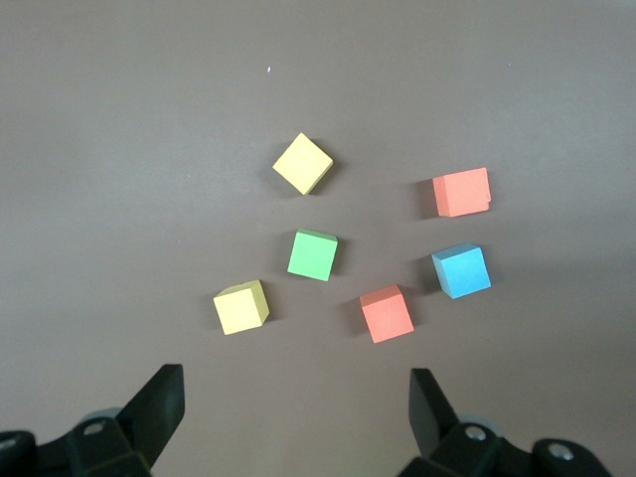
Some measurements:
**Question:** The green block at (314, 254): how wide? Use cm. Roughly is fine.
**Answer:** Best guess: 6 centimetres.

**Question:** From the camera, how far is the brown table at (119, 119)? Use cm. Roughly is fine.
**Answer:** Roughly 61 centimetres from the viewpoint.

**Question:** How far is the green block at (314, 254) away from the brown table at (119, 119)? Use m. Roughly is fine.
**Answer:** Estimated: 0.38 metres.

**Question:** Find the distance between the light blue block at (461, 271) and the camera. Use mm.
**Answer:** I'd estimate 558 millimetres.

